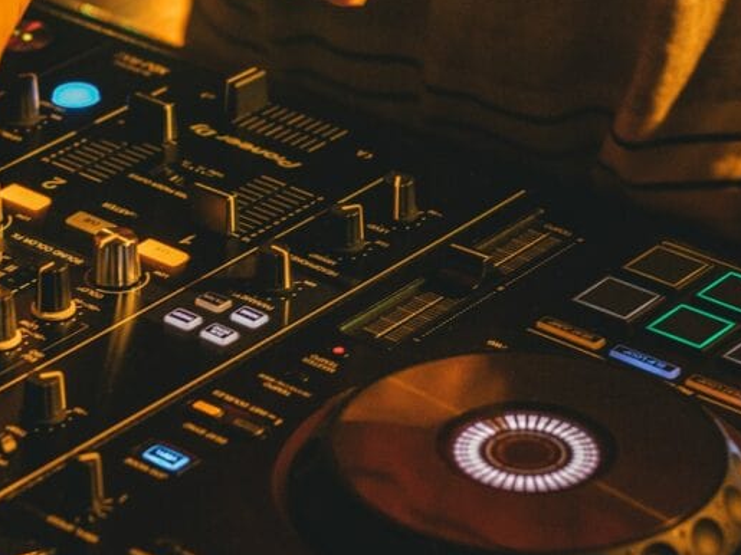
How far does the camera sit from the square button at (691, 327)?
1.44 m

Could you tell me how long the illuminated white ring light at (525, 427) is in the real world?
0.06 m

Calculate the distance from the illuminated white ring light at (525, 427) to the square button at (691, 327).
0.15 m

